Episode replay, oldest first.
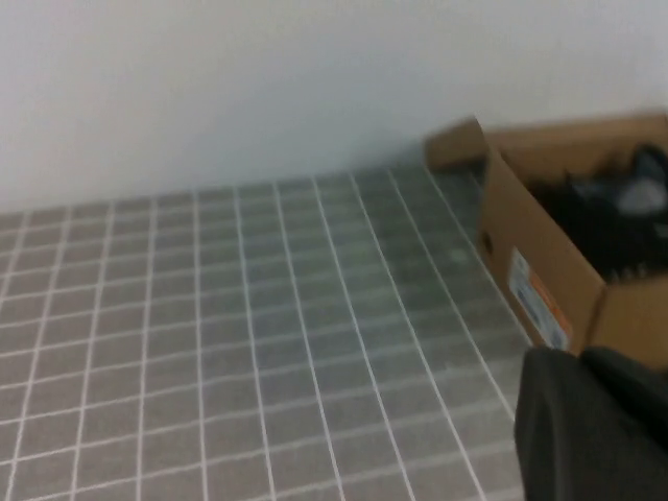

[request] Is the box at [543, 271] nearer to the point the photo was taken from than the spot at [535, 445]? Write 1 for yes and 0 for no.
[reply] 0
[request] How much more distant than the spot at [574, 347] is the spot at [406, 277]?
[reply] About 15 centimeters
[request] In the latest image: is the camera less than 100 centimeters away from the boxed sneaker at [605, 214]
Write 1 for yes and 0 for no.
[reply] 1
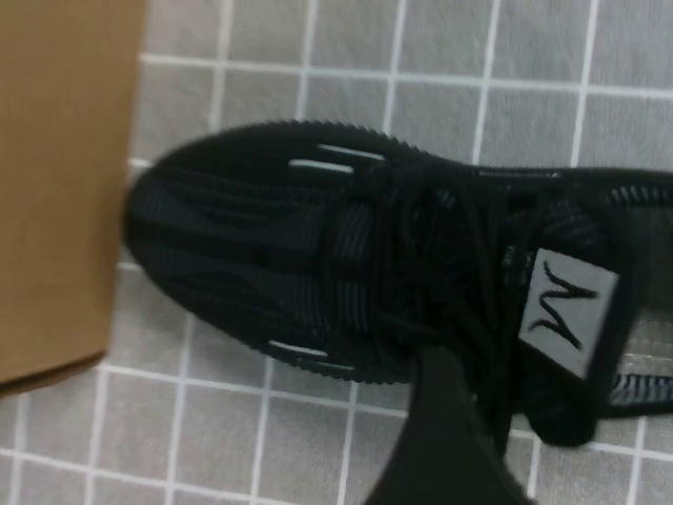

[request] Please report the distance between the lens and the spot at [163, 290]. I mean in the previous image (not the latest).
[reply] About 63 centimeters
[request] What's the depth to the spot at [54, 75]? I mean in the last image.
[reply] About 23 centimeters
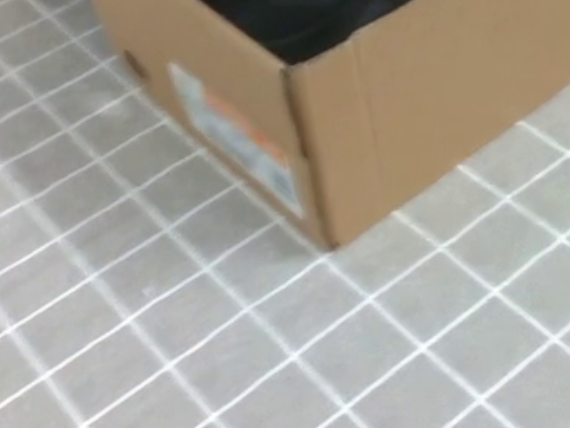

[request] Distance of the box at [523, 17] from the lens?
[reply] About 50 centimeters
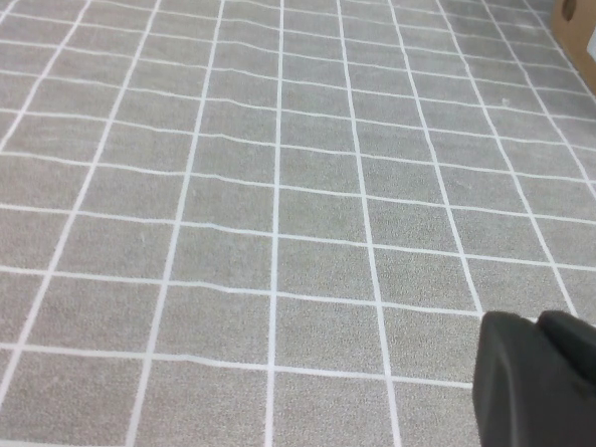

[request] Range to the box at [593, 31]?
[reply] About 48 centimeters
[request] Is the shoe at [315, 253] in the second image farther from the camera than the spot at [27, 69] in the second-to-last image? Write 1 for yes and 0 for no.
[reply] 0
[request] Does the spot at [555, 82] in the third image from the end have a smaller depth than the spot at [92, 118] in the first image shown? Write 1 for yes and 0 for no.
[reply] 1
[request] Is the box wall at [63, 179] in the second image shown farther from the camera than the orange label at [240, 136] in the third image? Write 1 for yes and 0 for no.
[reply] 0
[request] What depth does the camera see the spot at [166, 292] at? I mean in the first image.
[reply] About 62 centimeters
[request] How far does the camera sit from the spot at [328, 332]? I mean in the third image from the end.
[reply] About 24 centimeters
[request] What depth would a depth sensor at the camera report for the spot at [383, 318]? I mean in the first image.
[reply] About 58 centimeters
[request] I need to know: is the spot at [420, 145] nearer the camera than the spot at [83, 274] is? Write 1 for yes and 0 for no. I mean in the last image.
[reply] 0
